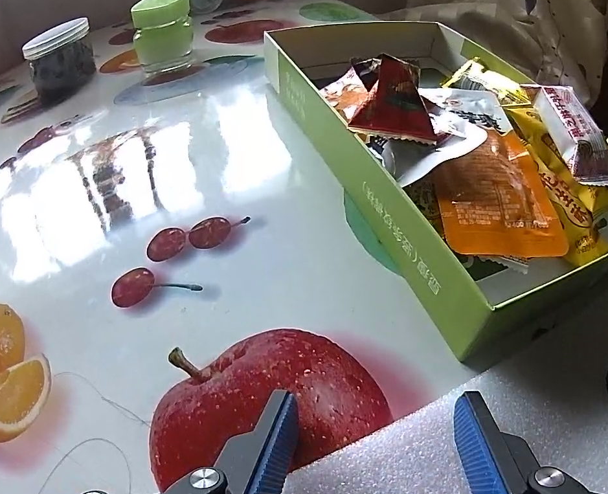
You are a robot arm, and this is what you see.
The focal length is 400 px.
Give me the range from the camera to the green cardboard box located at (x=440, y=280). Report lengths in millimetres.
130 mm.
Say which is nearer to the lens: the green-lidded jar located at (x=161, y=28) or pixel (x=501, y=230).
Pixel (x=501, y=230).
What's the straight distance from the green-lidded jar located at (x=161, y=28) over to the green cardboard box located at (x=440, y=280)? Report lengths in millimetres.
310 mm.
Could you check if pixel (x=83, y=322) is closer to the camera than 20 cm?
Yes.
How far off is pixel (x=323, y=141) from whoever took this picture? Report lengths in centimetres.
20.1 cm.
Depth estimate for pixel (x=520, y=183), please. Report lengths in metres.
0.155 m.
